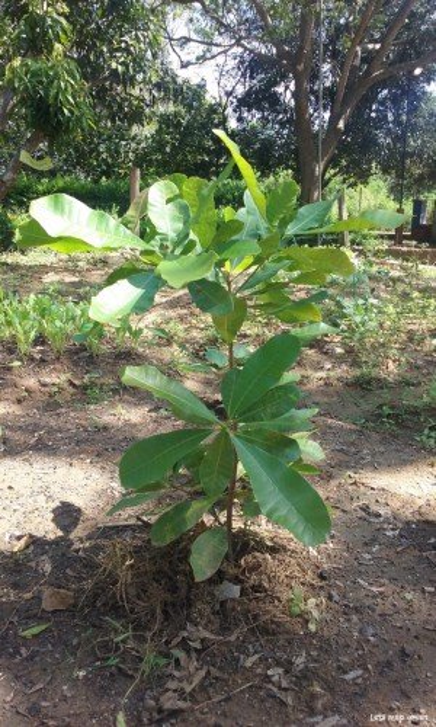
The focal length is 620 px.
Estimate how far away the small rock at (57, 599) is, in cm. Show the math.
Endpoints: (41, 599), (74, 599)
Real span ≈ 8.6 cm
Span in the image = 74 - 41 = 33 px
Depth = focal length × real span / span in the image = 620 × 8.6 / 33 = 161.6 cm
